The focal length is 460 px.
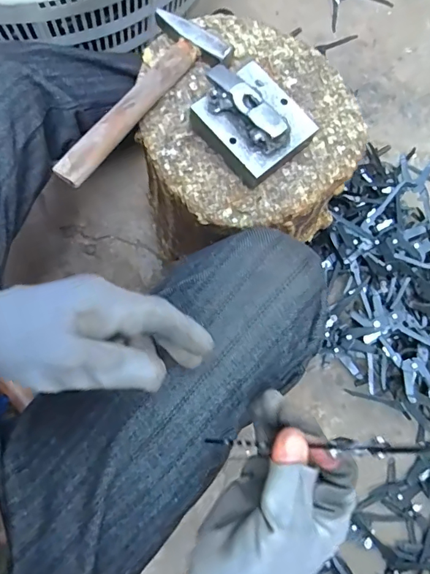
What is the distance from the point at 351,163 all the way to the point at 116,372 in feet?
1.083

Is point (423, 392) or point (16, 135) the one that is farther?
point (423, 392)

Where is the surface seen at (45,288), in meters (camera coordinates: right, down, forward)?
(-0.098, 0.000, 0.266)

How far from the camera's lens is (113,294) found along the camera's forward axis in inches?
10.72

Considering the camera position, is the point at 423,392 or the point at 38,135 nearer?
the point at 38,135

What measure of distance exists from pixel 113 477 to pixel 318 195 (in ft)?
1.008

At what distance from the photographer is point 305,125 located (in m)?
0.423

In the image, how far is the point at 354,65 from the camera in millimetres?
865

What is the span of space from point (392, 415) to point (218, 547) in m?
0.505

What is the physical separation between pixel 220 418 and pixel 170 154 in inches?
9.73

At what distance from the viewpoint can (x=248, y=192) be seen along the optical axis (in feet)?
1.439

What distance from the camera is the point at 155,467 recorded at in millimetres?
345

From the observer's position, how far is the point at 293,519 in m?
0.258

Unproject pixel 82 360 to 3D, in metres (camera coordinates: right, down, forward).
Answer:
(-0.072, 0.039, 0.255)

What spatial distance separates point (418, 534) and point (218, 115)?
63.4 centimetres

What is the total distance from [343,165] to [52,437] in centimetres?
36.1

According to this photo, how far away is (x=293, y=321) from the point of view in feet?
1.135

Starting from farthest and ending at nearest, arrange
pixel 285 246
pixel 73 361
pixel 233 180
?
pixel 233 180 > pixel 285 246 > pixel 73 361

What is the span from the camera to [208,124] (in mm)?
413

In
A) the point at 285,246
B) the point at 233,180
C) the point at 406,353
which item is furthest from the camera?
the point at 406,353

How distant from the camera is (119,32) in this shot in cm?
60.9

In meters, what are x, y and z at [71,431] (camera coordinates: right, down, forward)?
(-0.111, 0.110, 0.367)

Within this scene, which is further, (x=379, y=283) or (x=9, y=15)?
(x=379, y=283)
